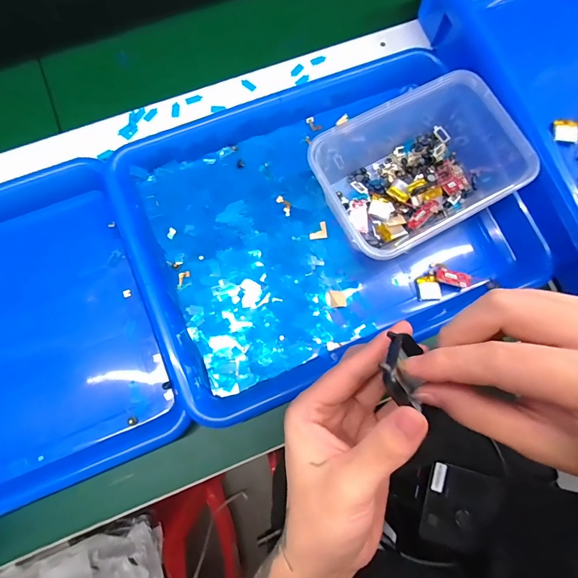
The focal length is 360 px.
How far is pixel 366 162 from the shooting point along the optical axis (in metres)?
0.335

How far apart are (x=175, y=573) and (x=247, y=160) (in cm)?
74.4

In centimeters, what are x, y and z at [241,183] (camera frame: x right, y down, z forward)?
(-4.4, -9.7, 32.6)

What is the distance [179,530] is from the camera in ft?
2.357

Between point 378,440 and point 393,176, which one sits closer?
point 378,440

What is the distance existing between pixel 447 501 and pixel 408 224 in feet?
0.883

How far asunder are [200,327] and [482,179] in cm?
28.3

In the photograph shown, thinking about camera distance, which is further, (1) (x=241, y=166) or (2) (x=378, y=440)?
(1) (x=241, y=166)

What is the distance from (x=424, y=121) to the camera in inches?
13.16

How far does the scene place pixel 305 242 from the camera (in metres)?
0.318

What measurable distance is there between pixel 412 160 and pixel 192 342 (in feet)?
0.846

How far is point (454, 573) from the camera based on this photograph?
311 millimetres

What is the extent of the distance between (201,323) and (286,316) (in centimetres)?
7.2

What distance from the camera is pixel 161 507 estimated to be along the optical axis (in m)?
0.713

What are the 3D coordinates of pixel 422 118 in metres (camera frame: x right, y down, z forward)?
(0.126, -0.160, 0.334)

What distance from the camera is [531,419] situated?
166 millimetres

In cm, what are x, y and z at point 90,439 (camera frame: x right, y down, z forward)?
(-21.1, 16.0, 37.8)

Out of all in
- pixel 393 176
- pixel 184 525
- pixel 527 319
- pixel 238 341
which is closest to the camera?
pixel 527 319

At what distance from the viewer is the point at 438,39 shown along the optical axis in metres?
0.343

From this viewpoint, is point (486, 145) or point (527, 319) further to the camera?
point (486, 145)

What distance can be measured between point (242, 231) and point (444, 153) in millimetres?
201

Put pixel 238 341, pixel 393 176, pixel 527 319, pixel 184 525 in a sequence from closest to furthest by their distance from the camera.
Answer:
pixel 527 319 → pixel 238 341 → pixel 393 176 → pixel 184 525

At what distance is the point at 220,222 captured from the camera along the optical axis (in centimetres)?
31.8
